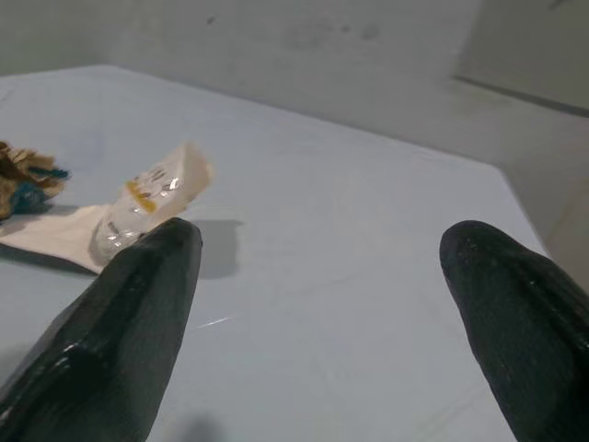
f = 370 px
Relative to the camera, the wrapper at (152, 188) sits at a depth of 24.8 cm.
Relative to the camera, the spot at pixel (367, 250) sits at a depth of 32.6 cm.
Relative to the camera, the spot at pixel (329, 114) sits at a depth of 83.2 cm.
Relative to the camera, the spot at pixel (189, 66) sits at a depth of 84.5 cm.
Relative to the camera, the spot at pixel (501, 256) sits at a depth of 7.8 cm.
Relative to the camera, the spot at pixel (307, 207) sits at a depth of 37.2 cm.
